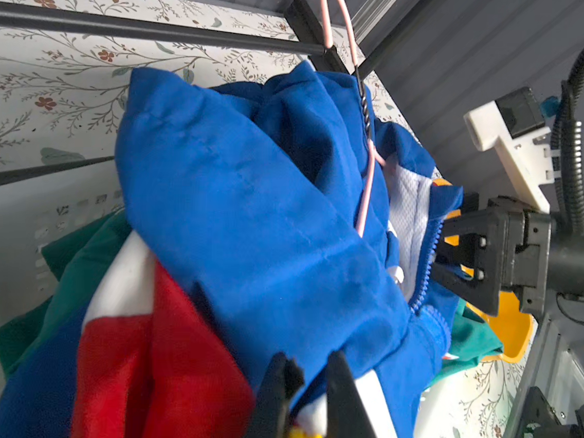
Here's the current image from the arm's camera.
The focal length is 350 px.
tool-frame move to the red-white-blue jacket at (x=239, y=196) (meters) = left 0.024 / up 0.022 / forward 0.049
